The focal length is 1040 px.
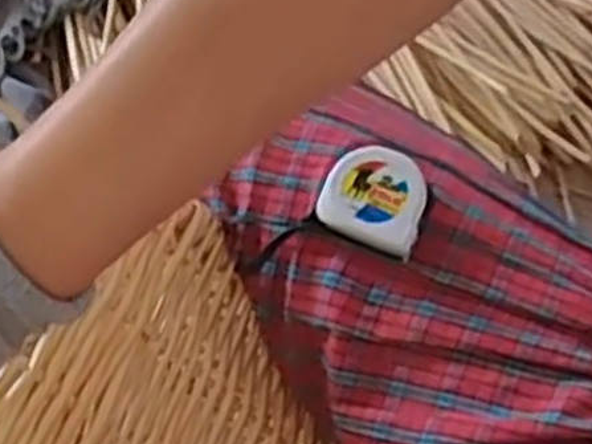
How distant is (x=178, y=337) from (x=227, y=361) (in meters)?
0.036

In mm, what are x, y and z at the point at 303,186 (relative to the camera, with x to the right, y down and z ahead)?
(4, -20, 585)

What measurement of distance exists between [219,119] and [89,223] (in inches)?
2.23

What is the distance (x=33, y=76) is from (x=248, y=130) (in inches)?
29.43

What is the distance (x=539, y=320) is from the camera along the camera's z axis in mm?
543

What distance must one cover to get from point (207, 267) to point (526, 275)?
17.2 cm

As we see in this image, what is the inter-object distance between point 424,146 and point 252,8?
0.296 metres

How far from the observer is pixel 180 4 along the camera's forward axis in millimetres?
328

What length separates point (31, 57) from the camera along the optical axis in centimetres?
104.8

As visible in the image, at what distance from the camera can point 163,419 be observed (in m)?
0.556

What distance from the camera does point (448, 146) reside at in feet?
2.028

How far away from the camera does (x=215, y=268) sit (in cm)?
60.0

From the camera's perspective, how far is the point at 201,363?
1.892 ft

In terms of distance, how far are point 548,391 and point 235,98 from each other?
26.5 cm

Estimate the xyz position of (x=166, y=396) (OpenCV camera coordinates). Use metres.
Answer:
(-0.069, 0.092, 0.559)

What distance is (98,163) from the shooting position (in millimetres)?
344

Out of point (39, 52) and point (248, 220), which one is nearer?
point (248, 220)

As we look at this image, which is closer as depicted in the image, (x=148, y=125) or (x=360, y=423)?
(x=148, y=125)

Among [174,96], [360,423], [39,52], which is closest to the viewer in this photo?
[174,96]

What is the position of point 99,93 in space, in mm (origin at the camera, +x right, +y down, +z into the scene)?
(-65, -42, 339)

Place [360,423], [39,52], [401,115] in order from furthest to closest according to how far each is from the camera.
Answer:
[39,52]
[401,115]
[360,423]

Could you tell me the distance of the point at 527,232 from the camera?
57.4cm
